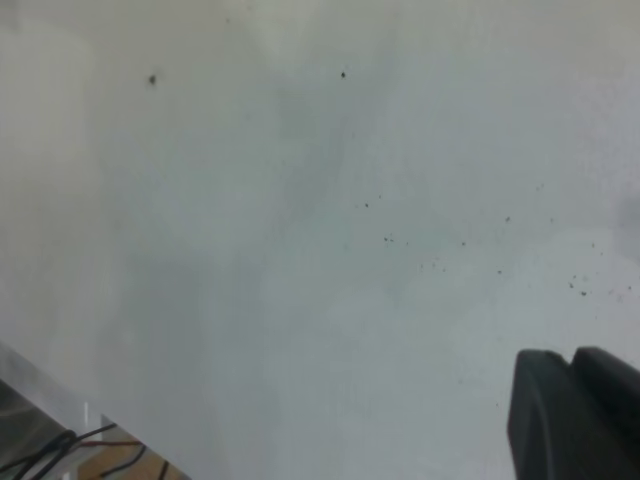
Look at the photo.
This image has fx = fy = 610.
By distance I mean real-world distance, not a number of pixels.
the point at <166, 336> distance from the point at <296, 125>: 16.0 cm
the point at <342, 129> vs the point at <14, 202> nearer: the point at <342, 129>
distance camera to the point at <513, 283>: 22.8 cm
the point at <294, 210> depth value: 27.5 cm
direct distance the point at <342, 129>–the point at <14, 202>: 25.7 cm
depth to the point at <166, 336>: 35.4 cm
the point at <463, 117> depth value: 22.1 cm
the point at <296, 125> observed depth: 26.1 cm
